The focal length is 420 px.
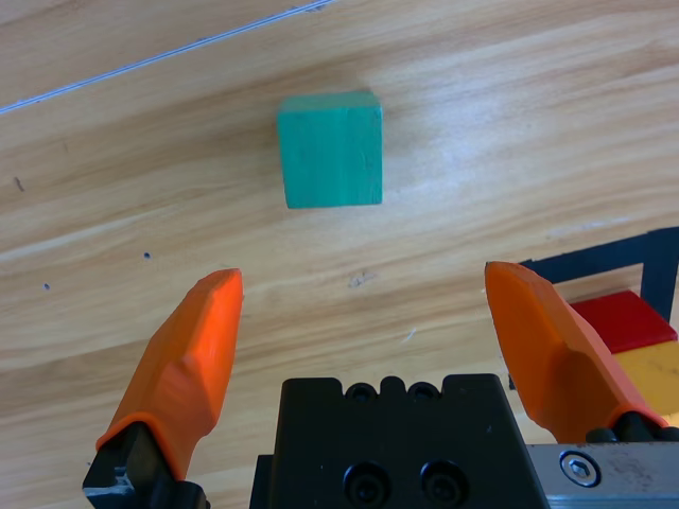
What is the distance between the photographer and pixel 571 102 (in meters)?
0.194

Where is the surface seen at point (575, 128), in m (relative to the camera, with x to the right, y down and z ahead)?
(0.115, -0.063, 0.201)

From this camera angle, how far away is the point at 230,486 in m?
0.340

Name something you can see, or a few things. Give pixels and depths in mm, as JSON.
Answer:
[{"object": "green cube", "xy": [329, 151], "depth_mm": 164}, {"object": "tape", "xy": [622, 260], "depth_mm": 238}, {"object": "red cube", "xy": [626, 320], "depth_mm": 231}]

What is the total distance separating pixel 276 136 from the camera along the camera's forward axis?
0.660ft

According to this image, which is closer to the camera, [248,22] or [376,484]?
[376,484]

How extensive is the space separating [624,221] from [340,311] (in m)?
0.166

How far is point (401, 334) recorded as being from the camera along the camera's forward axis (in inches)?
10.35

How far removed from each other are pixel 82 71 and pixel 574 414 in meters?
0.226

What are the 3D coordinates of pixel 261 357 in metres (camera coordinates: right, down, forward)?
(-0.050, 0.065, 0.271)

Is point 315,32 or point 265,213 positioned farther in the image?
point 265,213

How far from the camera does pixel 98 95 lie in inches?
7.52

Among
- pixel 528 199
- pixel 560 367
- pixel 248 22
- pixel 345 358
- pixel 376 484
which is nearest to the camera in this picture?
pixel 376 484

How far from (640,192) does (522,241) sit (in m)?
0.064

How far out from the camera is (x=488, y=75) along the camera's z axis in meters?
0.189

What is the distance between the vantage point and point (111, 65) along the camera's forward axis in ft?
0.607

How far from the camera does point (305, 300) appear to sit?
0.818 ft

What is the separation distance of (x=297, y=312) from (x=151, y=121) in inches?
5.12
